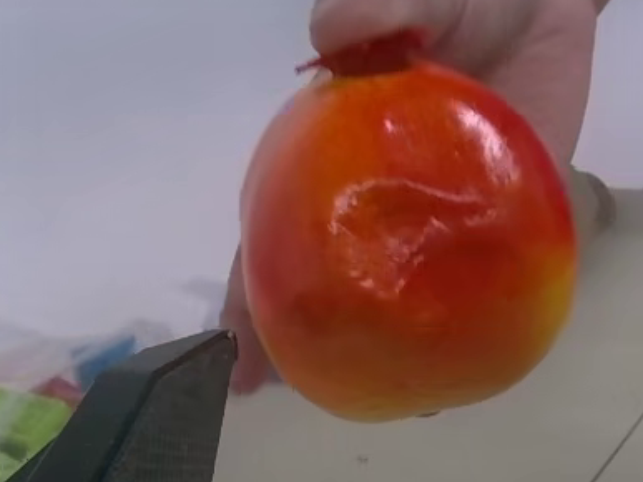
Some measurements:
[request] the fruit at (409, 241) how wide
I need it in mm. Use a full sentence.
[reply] The width of the fruit at (409, 241) is 54 millimeters.
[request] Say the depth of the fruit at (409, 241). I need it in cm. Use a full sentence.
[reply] The fruit at (409, 241) appears at a camera distance of 9.6 centimeters.
